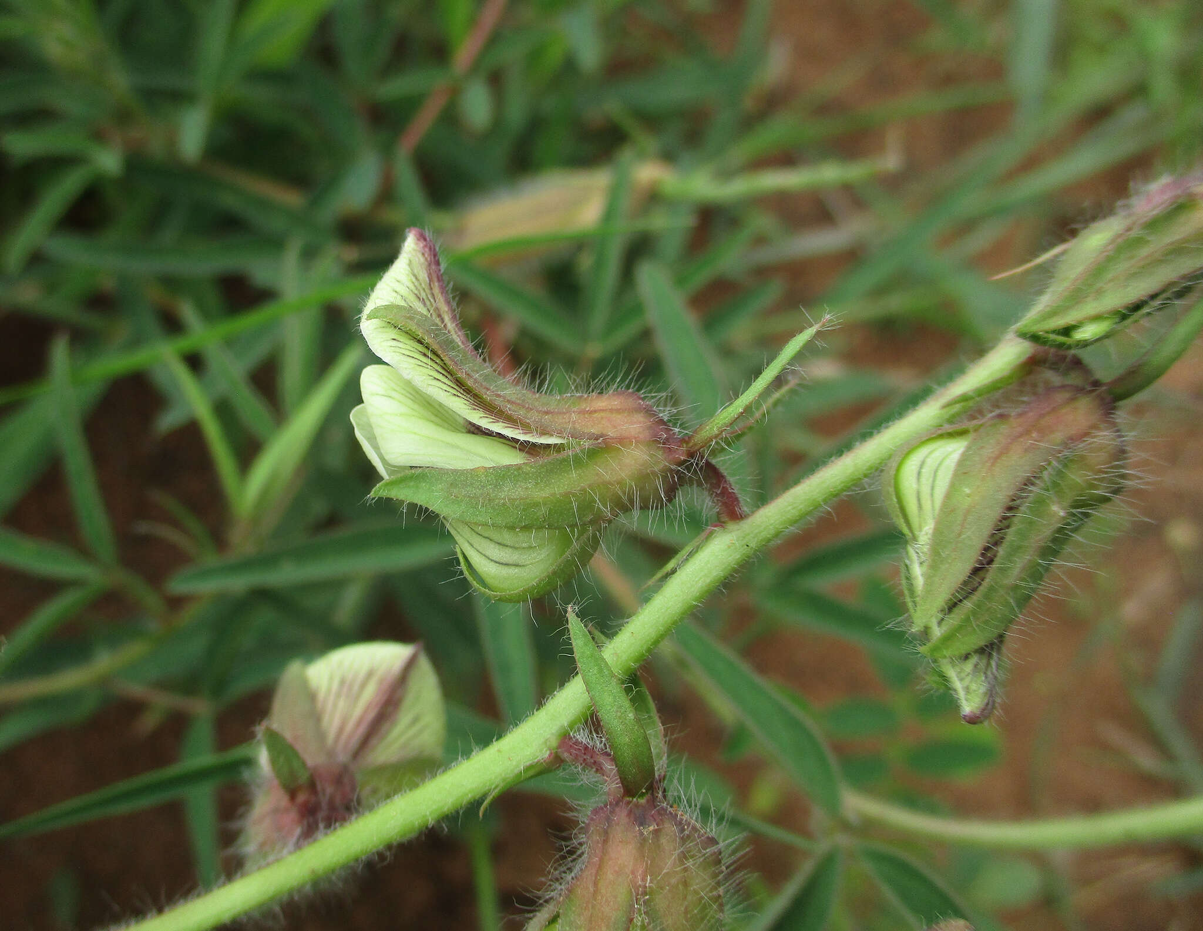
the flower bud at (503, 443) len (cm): 1.8
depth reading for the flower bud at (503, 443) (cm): 5.6
